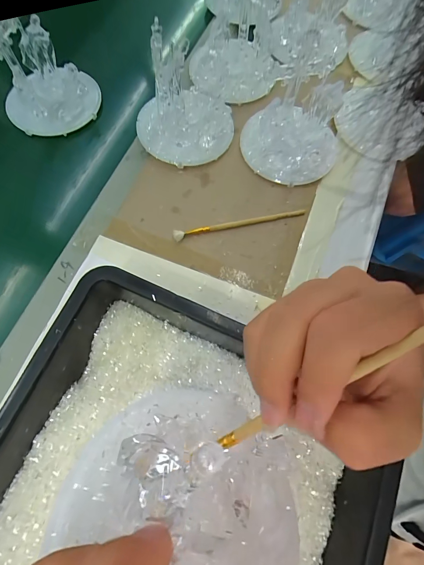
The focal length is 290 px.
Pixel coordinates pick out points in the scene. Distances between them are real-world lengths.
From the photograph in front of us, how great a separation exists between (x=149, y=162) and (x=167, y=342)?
0.803 feet

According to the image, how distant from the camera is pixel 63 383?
26.5 cm

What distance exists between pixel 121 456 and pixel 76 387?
138 millimetres

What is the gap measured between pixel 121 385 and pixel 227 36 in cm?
49.9

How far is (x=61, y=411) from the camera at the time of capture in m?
0.255

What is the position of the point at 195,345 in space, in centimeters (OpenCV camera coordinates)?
(-1.6, 6.1, 28.4)

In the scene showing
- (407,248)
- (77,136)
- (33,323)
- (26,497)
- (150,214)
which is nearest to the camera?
(26,497)

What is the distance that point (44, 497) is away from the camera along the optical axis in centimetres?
23.5

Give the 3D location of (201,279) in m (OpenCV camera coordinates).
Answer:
(-0.012, -0.003, 0.341)

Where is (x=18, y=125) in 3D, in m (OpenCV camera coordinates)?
(-0.270, -0.218, 0.409)

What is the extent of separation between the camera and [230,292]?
1.101 feet

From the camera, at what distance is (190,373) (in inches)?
11.25

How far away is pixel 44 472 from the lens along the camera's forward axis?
24.0 cm

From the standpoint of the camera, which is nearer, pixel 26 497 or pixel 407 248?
pixel 26 497

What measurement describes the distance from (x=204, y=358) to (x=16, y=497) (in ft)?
0.603

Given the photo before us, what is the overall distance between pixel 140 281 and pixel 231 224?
16.0cm

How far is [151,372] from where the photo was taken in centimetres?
28.3

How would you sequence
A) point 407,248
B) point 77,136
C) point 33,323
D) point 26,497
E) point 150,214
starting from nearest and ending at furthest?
point 26,497
point 33,323
point 150,214
point 77,136
point 407,248

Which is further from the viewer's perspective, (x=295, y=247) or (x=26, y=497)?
(x=295, y=247)

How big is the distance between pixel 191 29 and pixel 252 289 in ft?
1.732

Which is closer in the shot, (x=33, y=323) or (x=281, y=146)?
(x=33, y=323)

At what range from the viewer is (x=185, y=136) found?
0.376 metres

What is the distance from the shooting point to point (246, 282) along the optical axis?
342mm
